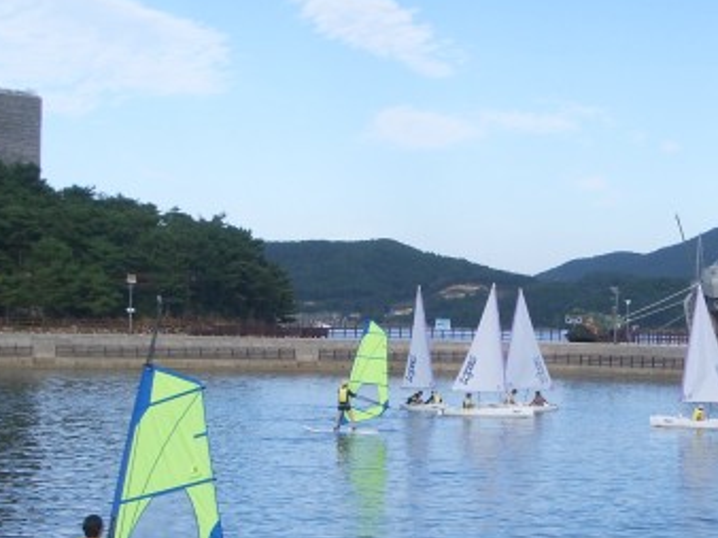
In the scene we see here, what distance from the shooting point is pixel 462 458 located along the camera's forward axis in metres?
44.9

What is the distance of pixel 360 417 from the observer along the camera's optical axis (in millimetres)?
52989

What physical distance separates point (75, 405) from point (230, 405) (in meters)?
7.47

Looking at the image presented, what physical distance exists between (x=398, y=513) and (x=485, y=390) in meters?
30.9

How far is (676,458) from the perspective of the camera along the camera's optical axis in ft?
149

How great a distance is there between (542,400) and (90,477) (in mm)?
32354

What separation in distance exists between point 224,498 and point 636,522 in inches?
410

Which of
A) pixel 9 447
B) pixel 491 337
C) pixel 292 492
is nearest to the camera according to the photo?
pixel 292 492

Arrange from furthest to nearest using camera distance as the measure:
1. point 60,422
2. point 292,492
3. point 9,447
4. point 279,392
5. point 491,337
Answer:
point 279,392
point 491,337
point 60,422
point 9,447
point 292,492

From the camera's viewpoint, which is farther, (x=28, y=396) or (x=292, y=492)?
(x=28, y=396)

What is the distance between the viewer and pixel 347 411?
52.0 meters

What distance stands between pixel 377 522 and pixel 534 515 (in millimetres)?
4020

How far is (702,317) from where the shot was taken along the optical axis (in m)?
59.3

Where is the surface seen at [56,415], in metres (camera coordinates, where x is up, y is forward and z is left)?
(-5.94, 55.06, 12.14)

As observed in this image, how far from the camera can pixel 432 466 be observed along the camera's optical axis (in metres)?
42.1

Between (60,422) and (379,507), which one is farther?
(60,422)

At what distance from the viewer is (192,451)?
681 inches

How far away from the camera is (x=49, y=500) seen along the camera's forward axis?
3252 cm

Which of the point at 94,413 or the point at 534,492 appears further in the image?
the point at 94,413

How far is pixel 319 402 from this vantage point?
6727 centimetres

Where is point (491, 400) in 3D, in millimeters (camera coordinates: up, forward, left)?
(-7391, 74614, -7429)

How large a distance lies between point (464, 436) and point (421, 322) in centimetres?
1058

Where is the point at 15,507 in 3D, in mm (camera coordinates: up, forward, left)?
(-5503, 31500, 7878)
